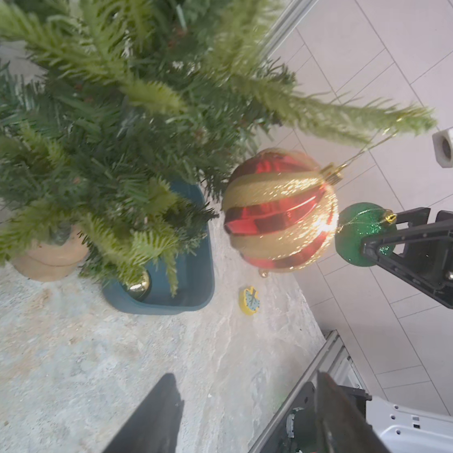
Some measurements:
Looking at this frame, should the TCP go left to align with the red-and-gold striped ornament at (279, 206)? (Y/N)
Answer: N
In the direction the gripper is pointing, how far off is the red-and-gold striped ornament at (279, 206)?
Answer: 0.077 m
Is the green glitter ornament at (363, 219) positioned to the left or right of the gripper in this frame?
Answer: right
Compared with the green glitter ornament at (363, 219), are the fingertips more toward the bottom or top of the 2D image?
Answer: bottom
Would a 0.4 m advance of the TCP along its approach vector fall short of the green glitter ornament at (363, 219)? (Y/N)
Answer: N
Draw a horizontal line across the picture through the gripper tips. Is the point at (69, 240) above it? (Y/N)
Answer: Y
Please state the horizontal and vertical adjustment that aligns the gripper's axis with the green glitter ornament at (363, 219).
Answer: right by 0.106 m; down by 0.024 m
